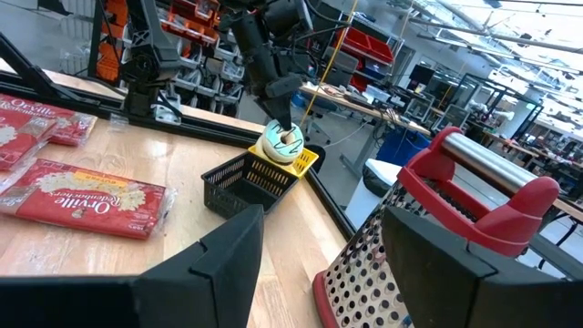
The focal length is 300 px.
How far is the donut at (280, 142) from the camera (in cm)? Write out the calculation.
Real size ≈ 8.0 cm
Edges: (263, 133), (302, 150)
Size in pixels = √((302 − 263)² + (150 − 133)²) = 43 px
Distance from the camera = focal length × real size / size in pixels = 300 × 8.0 / 43 = 55.8 cm
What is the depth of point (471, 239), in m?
0.229
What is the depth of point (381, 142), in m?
3.310
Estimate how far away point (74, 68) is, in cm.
250.0
